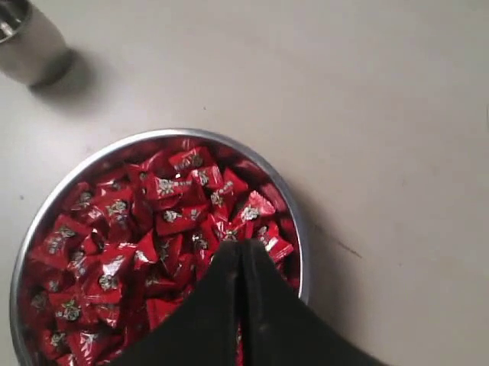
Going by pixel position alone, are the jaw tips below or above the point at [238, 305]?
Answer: Above.
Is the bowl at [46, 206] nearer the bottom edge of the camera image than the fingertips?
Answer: No.
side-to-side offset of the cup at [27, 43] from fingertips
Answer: Left 20.5 centimetres.
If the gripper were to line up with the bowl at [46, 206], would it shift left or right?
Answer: Left.
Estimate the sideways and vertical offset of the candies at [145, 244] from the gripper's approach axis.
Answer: Left 7.0 centimetres / down 7.9 centimetres.
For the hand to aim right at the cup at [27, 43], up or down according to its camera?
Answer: Up.
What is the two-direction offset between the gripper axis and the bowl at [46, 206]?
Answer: Left 16.1 centimetres / down 6.9 centimetres.
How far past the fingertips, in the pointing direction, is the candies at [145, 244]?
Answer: 14.0 centimetres.
